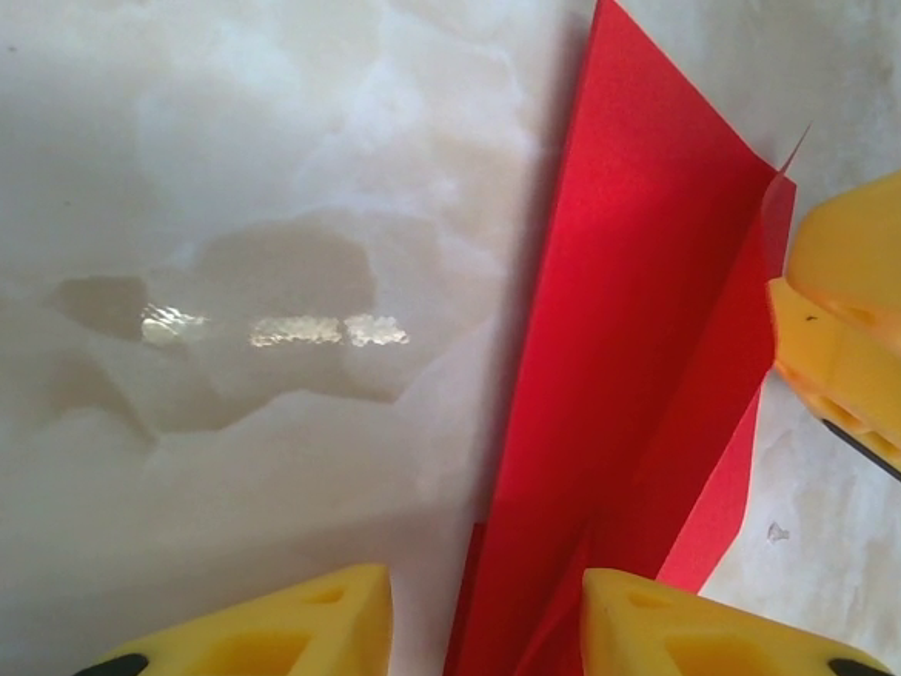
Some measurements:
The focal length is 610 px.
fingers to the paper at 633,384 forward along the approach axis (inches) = 1.9
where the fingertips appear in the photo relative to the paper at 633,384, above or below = below
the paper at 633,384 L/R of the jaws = right
